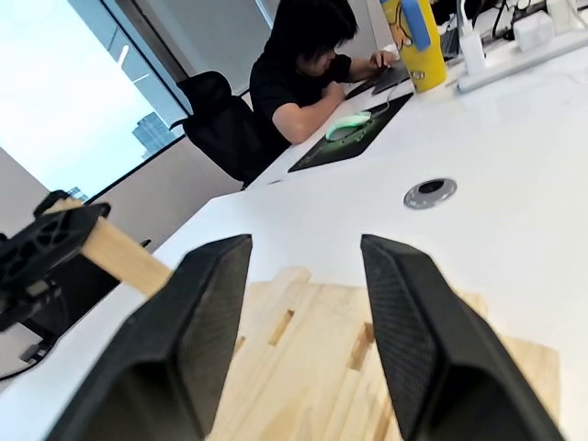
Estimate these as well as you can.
<question>Which of the board at 313,386 and the spot at pixel 548,182 is at the front, depth-wise?</question>
<answer>board at 313,386</answer>
<question>In terms of distance from the camera, does the spot at pixel 192,391 exceed the spot at pixel 557,249?</question>
<answer>no</answer>
<question>Is it more than 9.2 in from the camera to the spot at pixel 536,299?</question>
<answer>no</answer>
<question>what is distance of the spot at pixel 485,83 to the camera
(Unit: inches)</question>
<answer>18.5</answer>
